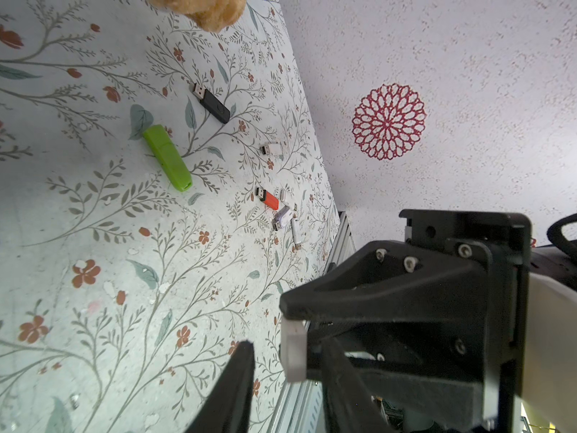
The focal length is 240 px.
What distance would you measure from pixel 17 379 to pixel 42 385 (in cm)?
1.3

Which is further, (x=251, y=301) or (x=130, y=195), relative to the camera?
(x=251, y=301)

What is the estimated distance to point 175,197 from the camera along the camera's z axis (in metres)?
0.243

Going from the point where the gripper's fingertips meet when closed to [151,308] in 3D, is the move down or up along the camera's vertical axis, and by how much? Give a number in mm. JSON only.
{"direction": "down", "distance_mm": 23}

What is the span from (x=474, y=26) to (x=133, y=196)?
2.214ft

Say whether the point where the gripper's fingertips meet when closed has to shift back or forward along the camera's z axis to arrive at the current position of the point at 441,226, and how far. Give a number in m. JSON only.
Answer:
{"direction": "forward", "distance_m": 0.025}

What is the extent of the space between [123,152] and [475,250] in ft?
0.816

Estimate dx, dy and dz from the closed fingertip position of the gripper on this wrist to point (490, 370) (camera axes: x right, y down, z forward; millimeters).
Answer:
(80, 9, 1)

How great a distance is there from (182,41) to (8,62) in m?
0.167

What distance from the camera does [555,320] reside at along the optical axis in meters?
0.090

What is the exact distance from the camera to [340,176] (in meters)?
0.731

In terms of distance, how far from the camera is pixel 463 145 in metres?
0.584

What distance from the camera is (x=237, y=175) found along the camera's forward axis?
33.1 centimetres

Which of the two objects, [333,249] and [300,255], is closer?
[300,255]

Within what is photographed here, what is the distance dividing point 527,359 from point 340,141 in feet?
2.100

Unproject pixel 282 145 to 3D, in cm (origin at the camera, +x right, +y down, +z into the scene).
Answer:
(-1.2, -12.3, 45.1)

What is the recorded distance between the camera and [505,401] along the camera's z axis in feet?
0.335

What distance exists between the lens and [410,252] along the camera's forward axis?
11.7 centimetres

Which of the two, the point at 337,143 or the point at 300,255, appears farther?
the point at 337,143

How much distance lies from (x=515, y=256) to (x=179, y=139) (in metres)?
0.277

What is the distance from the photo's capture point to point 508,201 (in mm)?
607

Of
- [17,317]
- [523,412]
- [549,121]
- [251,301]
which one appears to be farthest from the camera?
[549,121]

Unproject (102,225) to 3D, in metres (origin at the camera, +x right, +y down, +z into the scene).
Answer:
(-0.140, 0.006, 0.186)

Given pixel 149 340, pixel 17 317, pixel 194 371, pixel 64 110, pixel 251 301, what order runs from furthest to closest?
1. pixel 251 301
2. pixel 194 371
3. pixel 149 340
4. pixel 64 110
5. pixel 17 317

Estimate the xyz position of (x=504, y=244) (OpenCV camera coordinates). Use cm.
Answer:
(9.3, 1.1, 10.2)

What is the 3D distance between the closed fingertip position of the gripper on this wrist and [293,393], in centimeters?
34.5

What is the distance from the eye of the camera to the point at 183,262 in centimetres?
24.0
